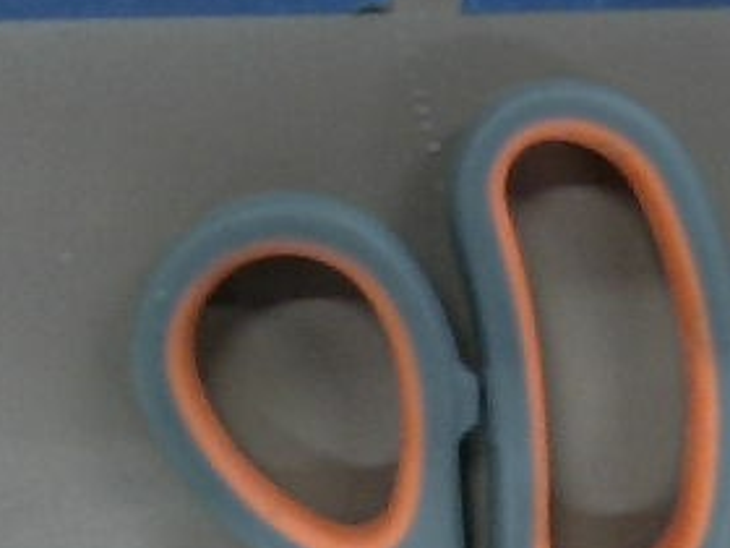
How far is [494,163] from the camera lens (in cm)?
15.7

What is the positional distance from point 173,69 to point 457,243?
0.043 meters

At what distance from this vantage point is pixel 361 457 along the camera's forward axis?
16.3 centimetres

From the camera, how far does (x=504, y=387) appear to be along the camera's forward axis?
155 millimetres

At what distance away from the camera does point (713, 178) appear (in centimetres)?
16.2

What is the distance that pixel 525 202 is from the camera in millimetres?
161

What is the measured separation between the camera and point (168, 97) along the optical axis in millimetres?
160

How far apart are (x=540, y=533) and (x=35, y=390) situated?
6.9cm

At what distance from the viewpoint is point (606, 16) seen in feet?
0.525

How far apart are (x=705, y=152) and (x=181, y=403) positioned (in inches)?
3.02

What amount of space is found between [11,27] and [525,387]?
0.262ft

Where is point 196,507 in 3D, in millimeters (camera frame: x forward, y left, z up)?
(164, 23, -32)

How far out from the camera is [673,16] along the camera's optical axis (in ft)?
0.526

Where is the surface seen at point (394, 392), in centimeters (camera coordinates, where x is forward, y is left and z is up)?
(16.3, -0.4, -1.6)

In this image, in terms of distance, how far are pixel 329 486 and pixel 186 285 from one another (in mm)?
33

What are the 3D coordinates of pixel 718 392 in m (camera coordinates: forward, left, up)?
(0.157, -0.046, -0.016)

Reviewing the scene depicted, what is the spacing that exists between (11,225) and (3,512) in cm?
3.8

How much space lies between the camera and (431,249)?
0.162m
